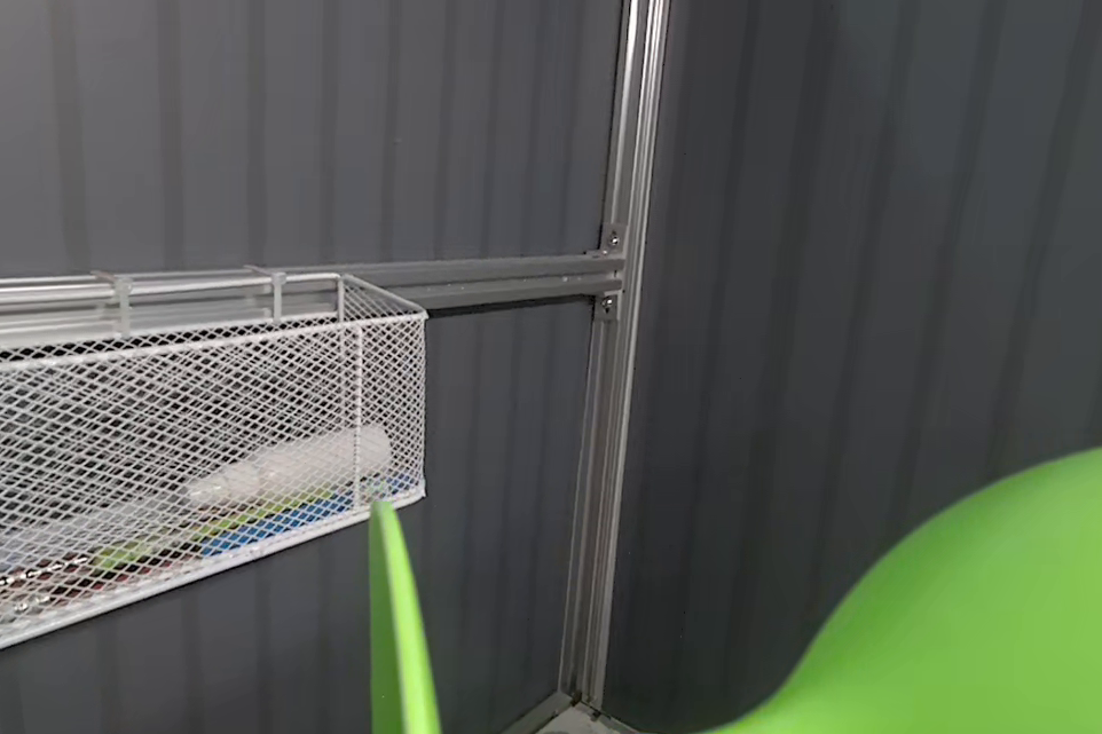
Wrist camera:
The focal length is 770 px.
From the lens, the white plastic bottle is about 43 cm away.
